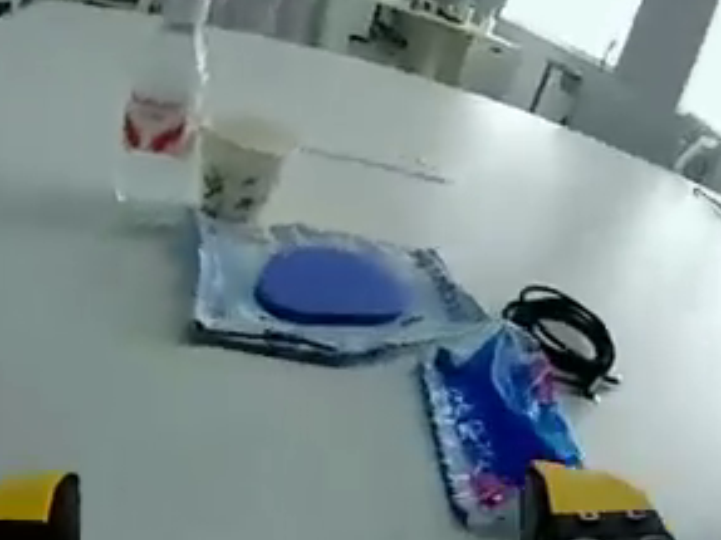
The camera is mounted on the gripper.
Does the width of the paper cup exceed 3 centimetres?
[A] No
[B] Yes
B
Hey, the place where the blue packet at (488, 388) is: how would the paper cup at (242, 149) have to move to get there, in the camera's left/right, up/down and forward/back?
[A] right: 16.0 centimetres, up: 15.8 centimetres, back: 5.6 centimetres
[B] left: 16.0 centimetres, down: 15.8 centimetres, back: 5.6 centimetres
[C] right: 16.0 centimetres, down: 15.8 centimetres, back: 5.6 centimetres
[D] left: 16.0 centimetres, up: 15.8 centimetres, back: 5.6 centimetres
C
